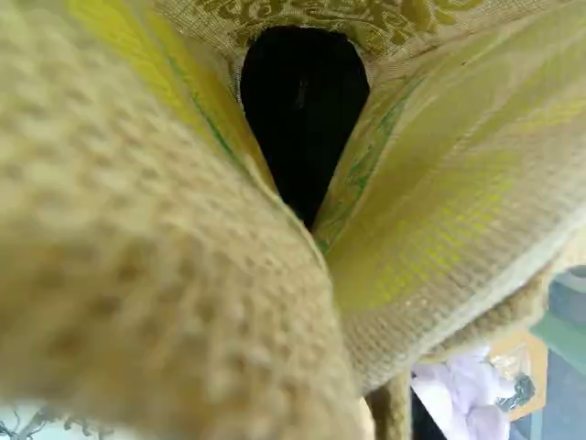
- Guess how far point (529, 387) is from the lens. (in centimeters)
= 66.3
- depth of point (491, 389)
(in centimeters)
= 47.0
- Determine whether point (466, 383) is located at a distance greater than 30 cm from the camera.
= Yes
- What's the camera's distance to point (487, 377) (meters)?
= 0.478
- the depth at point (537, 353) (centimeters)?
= 63.8
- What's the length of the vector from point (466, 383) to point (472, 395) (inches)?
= 1.0
